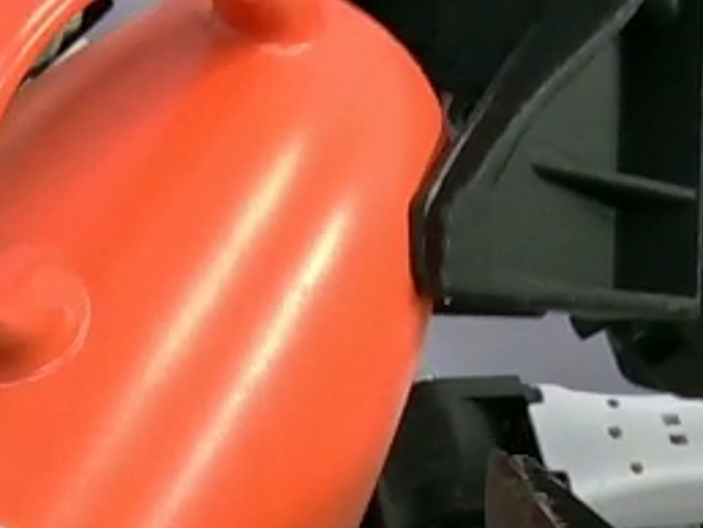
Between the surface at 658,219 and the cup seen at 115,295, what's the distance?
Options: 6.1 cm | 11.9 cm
11.9 cm
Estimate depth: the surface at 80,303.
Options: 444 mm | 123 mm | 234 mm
123 mm
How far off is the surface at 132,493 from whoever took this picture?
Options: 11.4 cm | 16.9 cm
11.4 cm
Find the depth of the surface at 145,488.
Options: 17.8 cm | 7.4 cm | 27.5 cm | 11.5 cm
11.5 cm
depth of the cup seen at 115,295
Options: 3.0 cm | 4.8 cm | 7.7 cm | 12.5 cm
12.5 cm
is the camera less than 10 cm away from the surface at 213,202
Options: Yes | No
No
